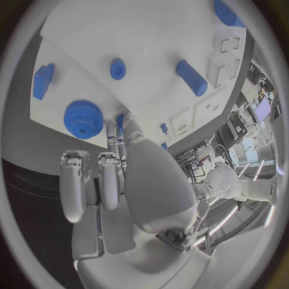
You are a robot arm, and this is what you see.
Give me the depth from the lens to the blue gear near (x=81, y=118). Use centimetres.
8.6 centimetres.
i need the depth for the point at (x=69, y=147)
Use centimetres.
14.6 centimetres.
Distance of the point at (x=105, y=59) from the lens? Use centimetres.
5.2 centimetres.
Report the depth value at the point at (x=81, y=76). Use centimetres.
6.2 centimetres.
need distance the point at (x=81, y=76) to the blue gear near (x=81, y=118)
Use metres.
0.042 metres.
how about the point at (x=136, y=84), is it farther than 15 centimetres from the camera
No.
